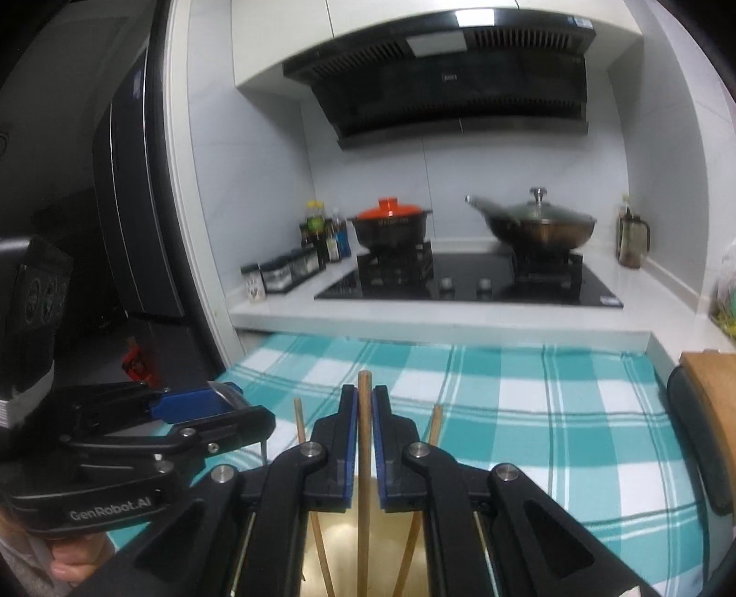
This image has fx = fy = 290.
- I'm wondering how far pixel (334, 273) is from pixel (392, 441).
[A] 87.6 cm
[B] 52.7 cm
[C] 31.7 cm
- A
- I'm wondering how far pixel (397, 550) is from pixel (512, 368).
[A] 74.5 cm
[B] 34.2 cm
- B
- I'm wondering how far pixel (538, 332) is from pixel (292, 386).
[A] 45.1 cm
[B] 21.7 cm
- A
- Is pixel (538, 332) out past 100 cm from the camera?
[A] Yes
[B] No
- B
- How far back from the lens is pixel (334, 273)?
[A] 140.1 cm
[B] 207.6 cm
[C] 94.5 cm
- C
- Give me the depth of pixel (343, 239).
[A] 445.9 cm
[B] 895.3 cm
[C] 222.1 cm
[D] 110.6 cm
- D
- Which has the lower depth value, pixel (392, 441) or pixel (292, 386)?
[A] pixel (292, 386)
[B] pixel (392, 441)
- B
